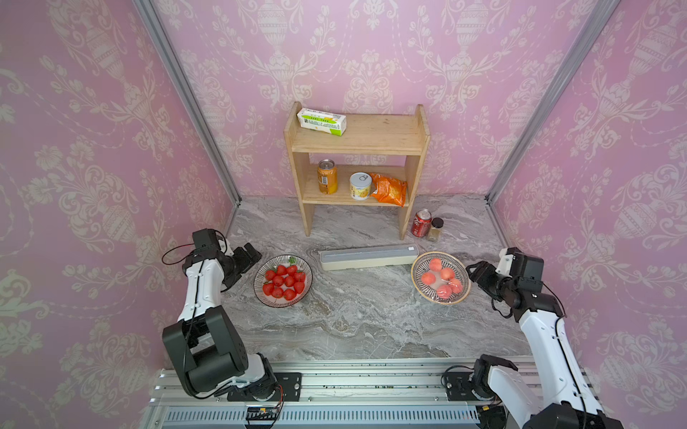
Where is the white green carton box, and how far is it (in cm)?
(334, 123), 77.3 cm
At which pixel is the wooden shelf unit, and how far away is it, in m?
(359, 159), 1.105 m
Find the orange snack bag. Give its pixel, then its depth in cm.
(388, 190), 89.1 cm
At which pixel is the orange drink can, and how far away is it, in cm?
(327, 172), 86.2 cm
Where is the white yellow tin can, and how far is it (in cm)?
(360, 183), 90.2 cm
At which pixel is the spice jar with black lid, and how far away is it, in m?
(434, 235), 1.044 m
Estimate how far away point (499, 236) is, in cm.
111.8
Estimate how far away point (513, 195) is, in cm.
111.6
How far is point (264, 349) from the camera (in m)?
0.827
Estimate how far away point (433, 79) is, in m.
0.854
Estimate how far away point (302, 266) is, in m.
0.976
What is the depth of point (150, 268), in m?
0.744
